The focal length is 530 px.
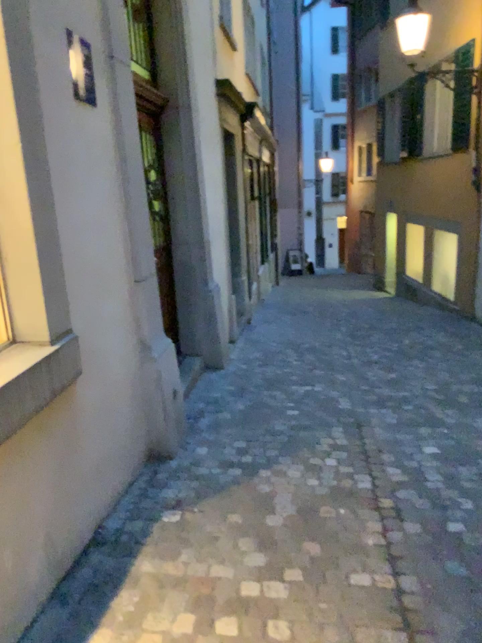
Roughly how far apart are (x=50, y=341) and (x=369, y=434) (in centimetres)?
228

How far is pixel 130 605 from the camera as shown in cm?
191

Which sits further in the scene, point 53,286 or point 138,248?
point 138,248

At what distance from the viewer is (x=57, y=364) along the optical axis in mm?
2006

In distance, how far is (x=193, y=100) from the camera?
463cm

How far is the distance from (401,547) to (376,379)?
102 inches

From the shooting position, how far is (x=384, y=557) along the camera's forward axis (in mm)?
2191

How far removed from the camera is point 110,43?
273 cm

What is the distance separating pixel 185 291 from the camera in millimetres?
4949

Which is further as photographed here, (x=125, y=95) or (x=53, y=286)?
(x=125, y=95)

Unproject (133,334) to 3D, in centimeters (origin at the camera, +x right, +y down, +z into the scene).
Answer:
(-61, 11, 301)

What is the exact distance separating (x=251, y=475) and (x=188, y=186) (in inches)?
109

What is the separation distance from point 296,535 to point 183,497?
25.5 inches

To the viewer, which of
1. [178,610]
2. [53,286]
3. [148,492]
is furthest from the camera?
[148,492]

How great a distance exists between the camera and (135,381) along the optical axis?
3.03 meters

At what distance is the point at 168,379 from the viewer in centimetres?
330

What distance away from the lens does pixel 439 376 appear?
481cm

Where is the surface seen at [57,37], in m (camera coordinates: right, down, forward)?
(-0.73, -1.11, 2.12)

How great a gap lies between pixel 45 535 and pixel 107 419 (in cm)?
71

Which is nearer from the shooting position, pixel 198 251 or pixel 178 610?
pixel 178 610

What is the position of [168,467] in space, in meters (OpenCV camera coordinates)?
(-0.42, 0.89, 3.06)

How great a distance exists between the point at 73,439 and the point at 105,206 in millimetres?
1144

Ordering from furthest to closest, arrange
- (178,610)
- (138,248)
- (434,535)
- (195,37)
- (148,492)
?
(195,37), (138,248), (148,492), (434,535), (178,610)
